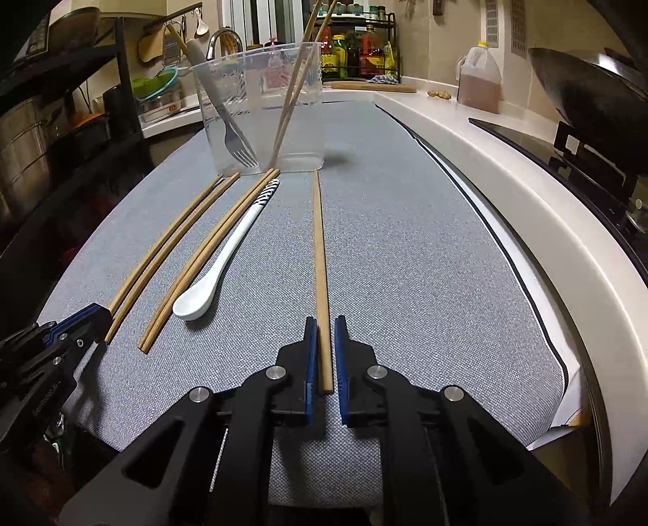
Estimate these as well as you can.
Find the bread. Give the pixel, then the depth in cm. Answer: not in frame
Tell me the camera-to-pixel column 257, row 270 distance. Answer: 16.5 centimetres
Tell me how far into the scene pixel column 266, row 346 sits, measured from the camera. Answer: 12.4 centimetres
